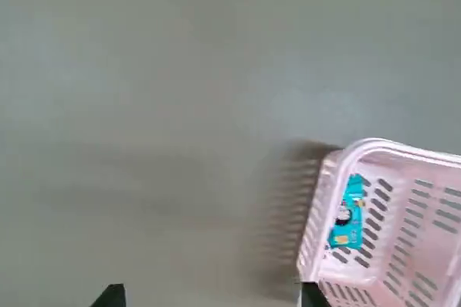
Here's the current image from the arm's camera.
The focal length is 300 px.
fingers to the small teal snack at (347,214) how far
Answer in inches. Tell me briefly. -> The fingertips are 15.3in from the small teal snack at (347,214).
